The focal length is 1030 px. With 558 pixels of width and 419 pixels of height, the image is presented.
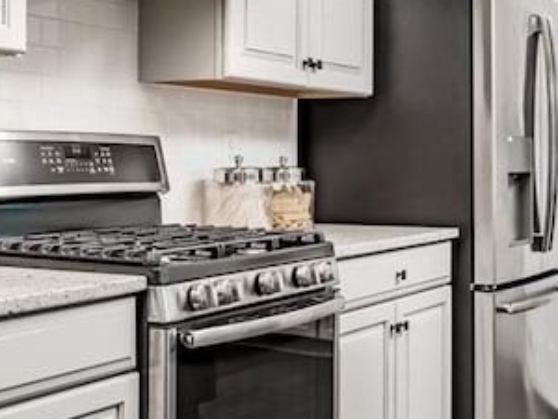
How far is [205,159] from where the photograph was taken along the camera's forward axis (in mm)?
3400

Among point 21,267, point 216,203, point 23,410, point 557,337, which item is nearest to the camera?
point 23,410

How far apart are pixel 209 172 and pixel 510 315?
119 centimetres

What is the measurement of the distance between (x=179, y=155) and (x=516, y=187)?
1.25m

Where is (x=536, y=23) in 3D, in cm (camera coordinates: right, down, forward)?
(97, -70, 381)

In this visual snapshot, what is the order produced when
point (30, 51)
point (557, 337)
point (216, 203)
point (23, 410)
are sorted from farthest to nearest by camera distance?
point (557, 337), point (216, 203), point (30, 51), point (23, 410)

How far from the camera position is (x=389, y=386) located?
318 centimetres

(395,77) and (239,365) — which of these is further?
(395,77)

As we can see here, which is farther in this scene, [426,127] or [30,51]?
[426,127]

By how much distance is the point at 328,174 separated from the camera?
382 cm

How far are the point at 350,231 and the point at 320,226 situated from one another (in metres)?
0.28

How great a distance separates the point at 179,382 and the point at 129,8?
4.44 feet

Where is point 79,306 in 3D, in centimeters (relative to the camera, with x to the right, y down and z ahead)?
(-38, 18, 198)

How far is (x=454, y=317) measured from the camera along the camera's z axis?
11.9 ft

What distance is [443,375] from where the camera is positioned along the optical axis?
3.55 meters

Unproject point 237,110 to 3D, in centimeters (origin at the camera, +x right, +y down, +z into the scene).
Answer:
(-14, -34, 356)

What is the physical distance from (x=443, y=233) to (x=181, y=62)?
1097mm

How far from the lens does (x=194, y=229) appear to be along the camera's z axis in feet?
9.37

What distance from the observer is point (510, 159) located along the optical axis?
142 inches

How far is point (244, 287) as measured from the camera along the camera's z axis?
2.31m

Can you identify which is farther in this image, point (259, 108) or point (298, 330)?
point (259, 108)

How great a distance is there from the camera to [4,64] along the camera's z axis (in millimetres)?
2651

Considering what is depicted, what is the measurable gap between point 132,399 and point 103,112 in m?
1.10
